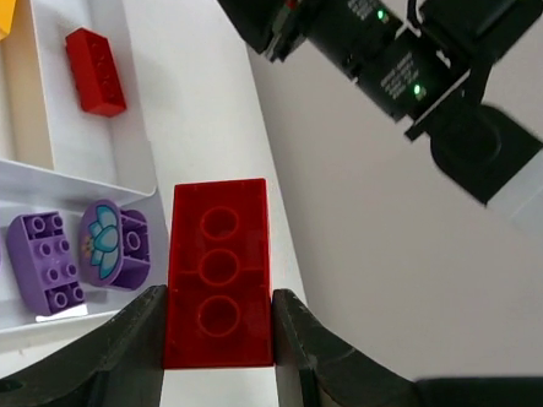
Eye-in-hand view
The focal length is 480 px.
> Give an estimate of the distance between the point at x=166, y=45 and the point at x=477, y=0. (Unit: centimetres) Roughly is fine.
approximately 35 centimetres
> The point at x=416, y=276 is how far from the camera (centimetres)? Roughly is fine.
approximately 75 centimetres
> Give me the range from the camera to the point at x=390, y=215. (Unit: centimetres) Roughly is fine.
approximately 77 centimetres
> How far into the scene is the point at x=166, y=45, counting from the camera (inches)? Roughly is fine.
approximately 22 inches
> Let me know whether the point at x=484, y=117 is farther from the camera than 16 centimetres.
yes
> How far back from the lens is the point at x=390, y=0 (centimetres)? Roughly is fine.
approximately 80 centimetres
